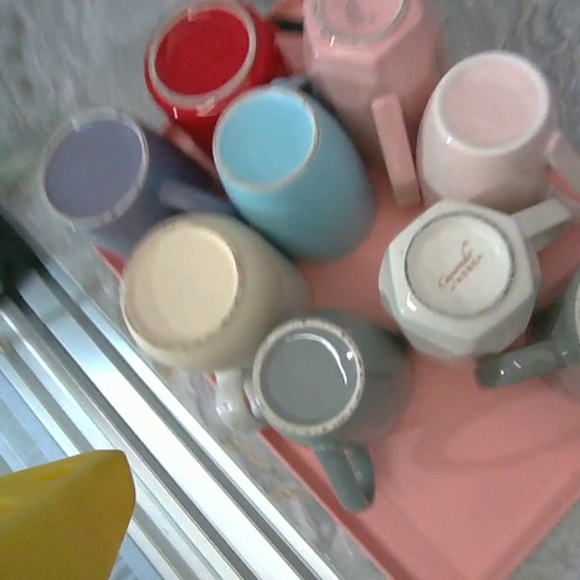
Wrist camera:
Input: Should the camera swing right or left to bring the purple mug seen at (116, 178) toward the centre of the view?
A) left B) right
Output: A
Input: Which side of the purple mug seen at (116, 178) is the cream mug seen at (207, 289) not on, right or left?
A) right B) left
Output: B
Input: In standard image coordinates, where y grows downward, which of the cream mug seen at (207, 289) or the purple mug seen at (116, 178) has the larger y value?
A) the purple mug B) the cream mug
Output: B
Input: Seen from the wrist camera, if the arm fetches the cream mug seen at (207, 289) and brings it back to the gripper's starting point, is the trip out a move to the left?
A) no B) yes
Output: B
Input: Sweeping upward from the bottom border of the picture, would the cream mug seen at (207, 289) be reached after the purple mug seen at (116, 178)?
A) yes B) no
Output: B
